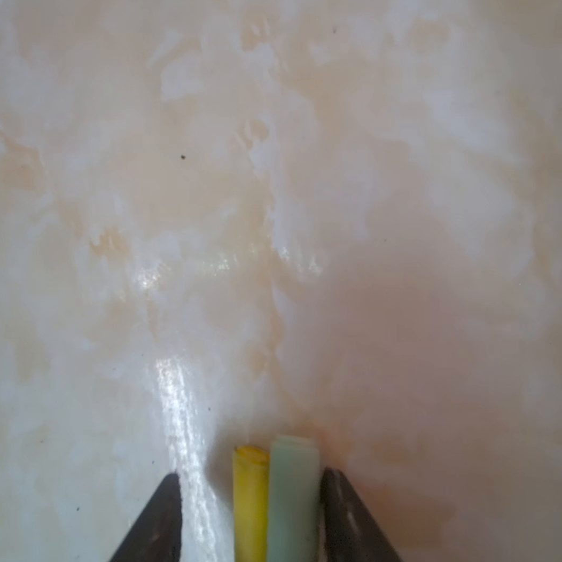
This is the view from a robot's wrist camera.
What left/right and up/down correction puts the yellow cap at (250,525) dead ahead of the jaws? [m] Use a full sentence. The gripper is lined up with the yellow cap at (250,525) once it moves 0.001 metres to the right and 0.007 metres down.
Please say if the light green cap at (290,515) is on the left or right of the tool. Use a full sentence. With the gripper as reference, the light green cap at (290,515) sits to the right.
